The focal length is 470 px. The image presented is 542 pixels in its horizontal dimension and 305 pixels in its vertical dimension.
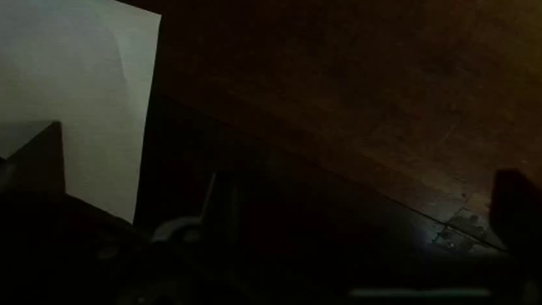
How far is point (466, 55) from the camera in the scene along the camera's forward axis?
45.1cm

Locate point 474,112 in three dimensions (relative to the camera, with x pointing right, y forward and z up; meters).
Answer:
(0.208, 0.480, 0.041)

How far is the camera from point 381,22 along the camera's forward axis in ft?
1.477

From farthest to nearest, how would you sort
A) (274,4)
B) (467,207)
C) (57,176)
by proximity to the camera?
(57,176)
(467,207)
(274,4)

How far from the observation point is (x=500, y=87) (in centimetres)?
46.0

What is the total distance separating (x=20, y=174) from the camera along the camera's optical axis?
21.31 inches

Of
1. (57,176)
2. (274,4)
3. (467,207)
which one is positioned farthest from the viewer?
(57,176)

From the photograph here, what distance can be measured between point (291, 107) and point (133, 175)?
24.4 cm

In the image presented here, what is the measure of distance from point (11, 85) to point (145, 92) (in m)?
0.178

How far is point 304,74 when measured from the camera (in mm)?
497

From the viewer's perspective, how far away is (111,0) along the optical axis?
49.9cm

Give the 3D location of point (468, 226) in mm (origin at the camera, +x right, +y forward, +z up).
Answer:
(231, 558, -86)

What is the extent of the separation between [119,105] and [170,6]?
0.150 m

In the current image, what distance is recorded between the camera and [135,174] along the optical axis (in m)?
0.629

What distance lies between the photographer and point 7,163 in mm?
513

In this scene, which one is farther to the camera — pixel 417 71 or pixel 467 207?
pixel 467 207

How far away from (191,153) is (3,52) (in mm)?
251

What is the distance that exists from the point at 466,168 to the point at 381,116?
11.0cm

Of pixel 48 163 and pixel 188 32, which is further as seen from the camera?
pixel 48 163

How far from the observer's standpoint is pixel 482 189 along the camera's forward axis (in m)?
0.527

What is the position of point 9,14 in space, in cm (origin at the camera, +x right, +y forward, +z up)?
(-29.5, 53.3, 15.6)

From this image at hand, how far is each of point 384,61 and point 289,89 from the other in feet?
0.342
